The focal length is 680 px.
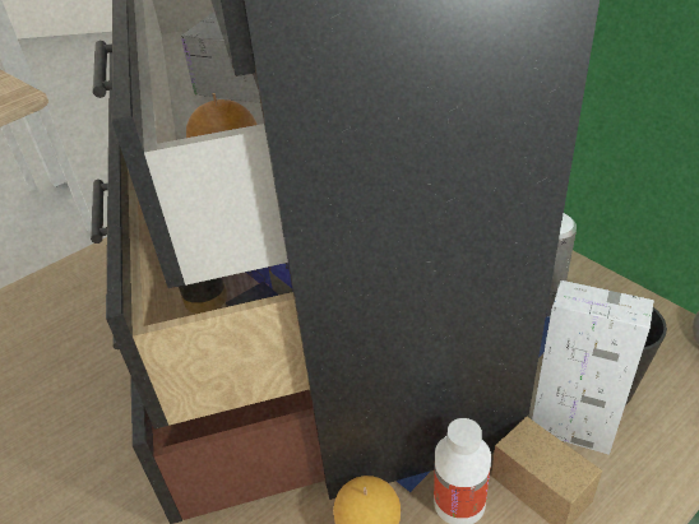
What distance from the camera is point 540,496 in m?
0.633

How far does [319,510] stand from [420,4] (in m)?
0.494

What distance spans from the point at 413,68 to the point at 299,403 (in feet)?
1.503

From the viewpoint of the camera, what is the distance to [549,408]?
27.10 inches

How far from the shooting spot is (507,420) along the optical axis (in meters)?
0.675

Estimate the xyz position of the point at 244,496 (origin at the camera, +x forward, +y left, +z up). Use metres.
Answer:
(0.667, 0.104, -0.232)

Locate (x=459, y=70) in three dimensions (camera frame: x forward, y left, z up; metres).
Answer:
(0.417, -0.068, 0.118)

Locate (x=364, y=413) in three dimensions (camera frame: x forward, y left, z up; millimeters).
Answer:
(607, -13, -137)

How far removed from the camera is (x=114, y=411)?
2.587ft

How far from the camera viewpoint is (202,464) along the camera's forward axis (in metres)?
0.619

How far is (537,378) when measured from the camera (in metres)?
0.780

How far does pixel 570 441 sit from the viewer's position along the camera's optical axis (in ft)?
2.320

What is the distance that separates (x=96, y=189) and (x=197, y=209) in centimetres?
32.6

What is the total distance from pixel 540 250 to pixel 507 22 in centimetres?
19.5

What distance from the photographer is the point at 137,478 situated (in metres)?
0.717

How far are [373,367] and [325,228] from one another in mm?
158

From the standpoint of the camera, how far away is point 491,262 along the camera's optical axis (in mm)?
529
